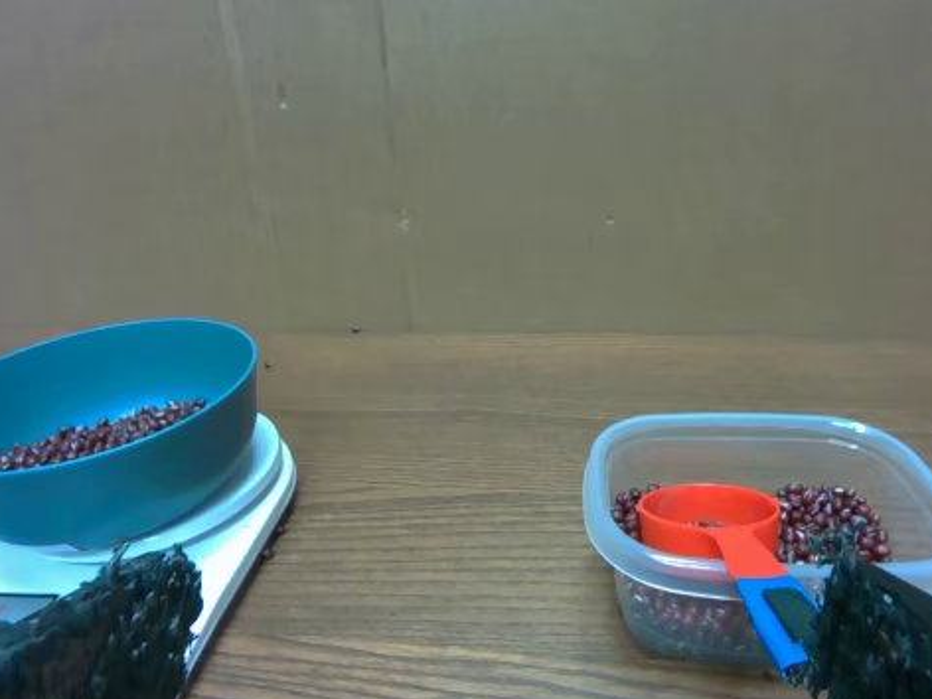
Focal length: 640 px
Question: What is the Euclidean distance from the gripper fingertips to the white scale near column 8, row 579 (inches)?
Answer: 14 in

Question: Where does the blue bowl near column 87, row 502 sit, left or right, with respect to the gripper?
Answer: left

Question: Estimate the camera's range to the blue bowl. In inches, please.
Answer: 11 in

